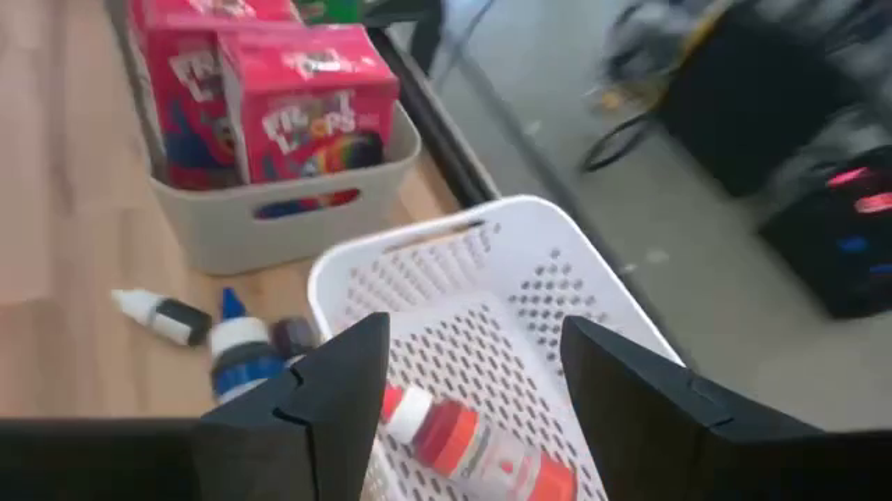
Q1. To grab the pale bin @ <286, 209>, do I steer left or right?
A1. left

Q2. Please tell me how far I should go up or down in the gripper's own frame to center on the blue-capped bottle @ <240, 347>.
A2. 62mm down.

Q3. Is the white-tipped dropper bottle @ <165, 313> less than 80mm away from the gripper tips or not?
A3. No.

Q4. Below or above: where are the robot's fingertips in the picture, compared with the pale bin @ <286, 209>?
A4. Below.

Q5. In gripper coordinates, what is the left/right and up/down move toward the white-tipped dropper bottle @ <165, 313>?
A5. 151mm left and 53mm down.

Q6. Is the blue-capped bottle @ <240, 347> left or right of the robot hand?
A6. left

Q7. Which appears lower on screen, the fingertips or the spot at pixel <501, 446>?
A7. The spot at pixel <501, 446>.

